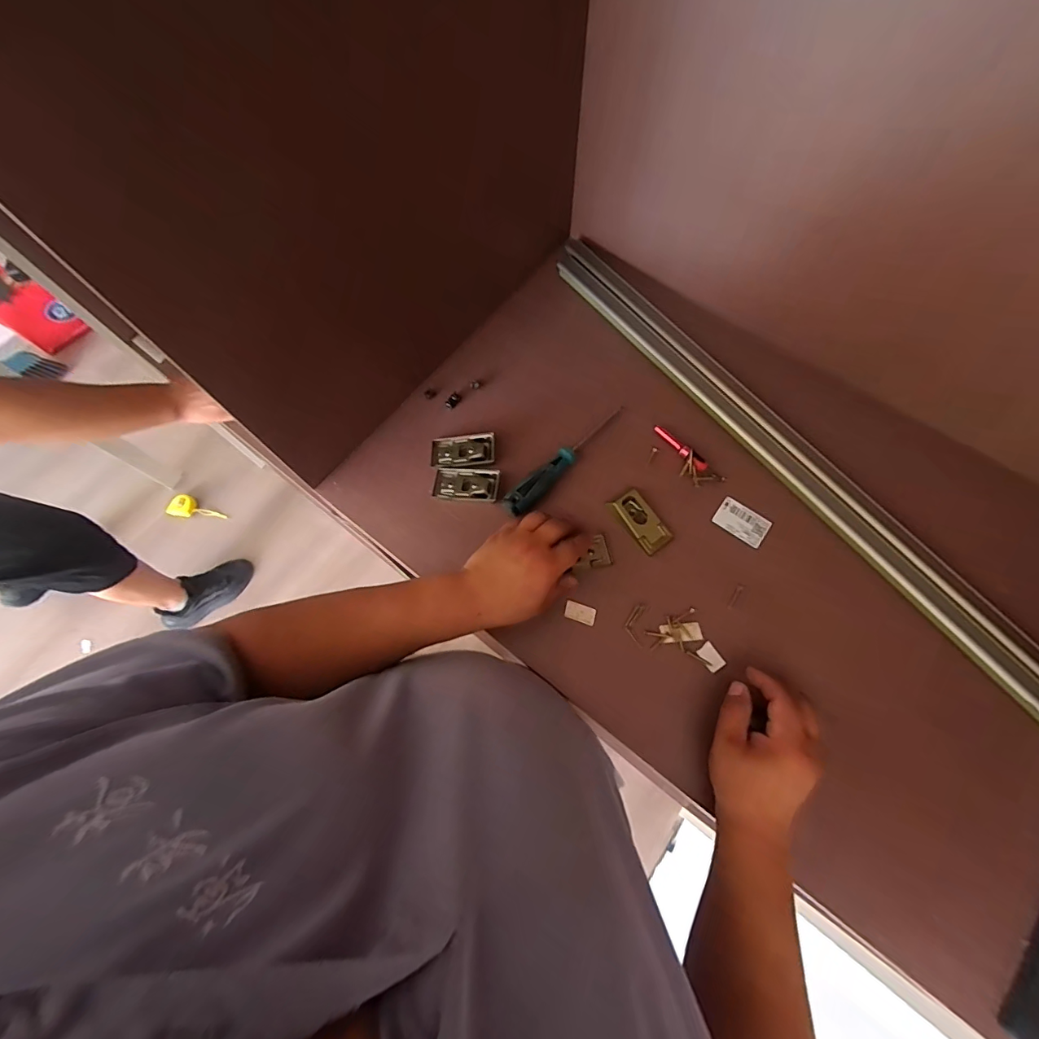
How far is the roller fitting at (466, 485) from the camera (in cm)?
57.0
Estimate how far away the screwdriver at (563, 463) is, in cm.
56.6
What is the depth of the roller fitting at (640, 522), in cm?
54.4
